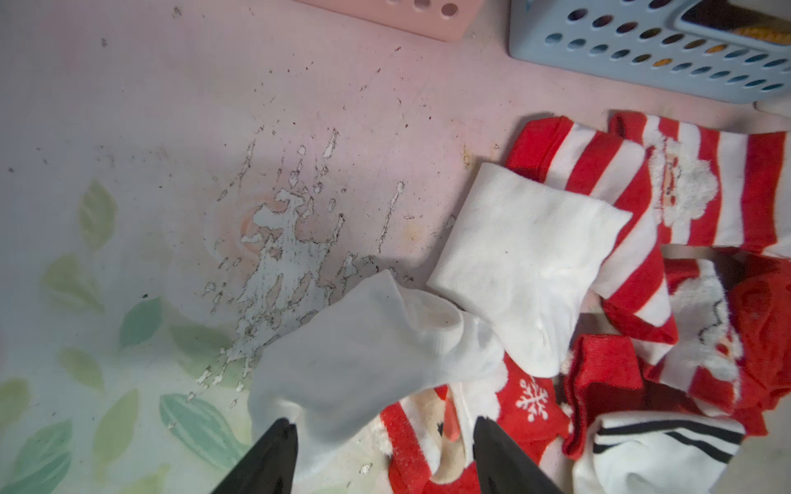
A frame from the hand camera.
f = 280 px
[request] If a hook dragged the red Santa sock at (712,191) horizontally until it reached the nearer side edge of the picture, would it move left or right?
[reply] Right.
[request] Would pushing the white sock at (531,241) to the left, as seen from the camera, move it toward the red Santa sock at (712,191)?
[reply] No.
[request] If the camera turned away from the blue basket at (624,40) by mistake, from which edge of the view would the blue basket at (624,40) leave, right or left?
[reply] Right.
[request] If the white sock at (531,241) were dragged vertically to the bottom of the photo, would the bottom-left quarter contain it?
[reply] No.
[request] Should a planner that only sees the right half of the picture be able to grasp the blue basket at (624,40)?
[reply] Yes.
